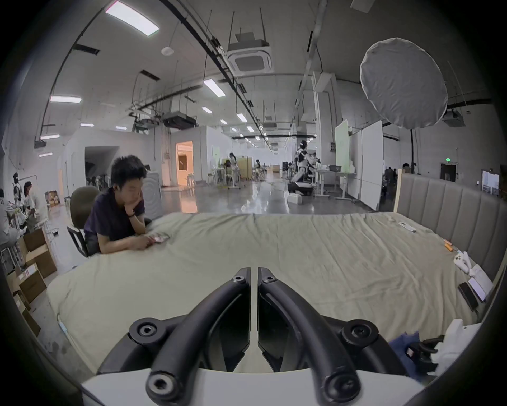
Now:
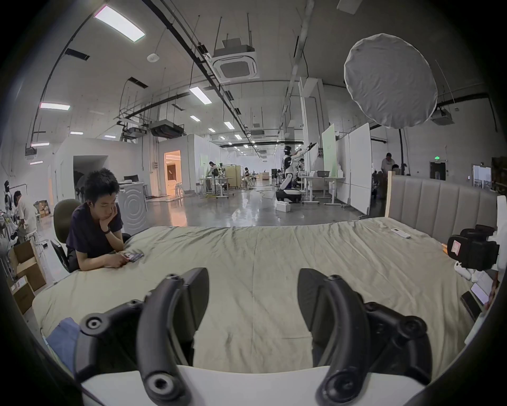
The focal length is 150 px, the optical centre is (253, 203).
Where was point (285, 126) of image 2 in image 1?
[297, 119]
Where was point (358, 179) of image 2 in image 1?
[369, 175]
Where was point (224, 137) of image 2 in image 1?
[235, 128]
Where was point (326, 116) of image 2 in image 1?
[339, 111]
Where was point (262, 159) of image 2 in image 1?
[273, 151]
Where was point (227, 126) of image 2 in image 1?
[239, 118]
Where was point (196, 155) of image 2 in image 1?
[208, 146]
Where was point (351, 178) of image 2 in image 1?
[362, 173]
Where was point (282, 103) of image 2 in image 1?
[295, 97]
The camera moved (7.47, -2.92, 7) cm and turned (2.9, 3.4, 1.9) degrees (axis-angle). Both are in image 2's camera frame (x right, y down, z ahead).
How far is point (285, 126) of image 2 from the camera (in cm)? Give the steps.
Same point in image 1: (297, 119)
Lens distortion: too large to triangulate
Depth by eye ≈ 670.6 cm
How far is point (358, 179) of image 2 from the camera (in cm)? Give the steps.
Same point in image 1: (369, 175)
Lens distortion: too large to triangulate
Depth by eye ≈ 263.7 cm
